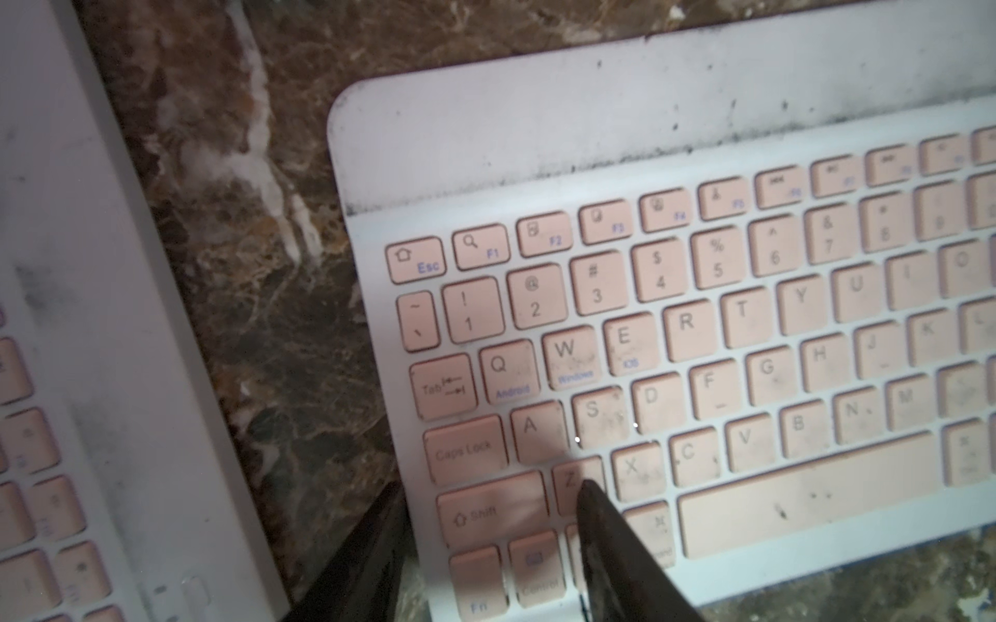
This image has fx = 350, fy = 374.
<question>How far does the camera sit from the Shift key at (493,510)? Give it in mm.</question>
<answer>92 mm</answer>
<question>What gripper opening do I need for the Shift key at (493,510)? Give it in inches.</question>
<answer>0.6 in</answer>
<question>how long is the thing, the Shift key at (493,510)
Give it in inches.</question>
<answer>1.1 in</answer>
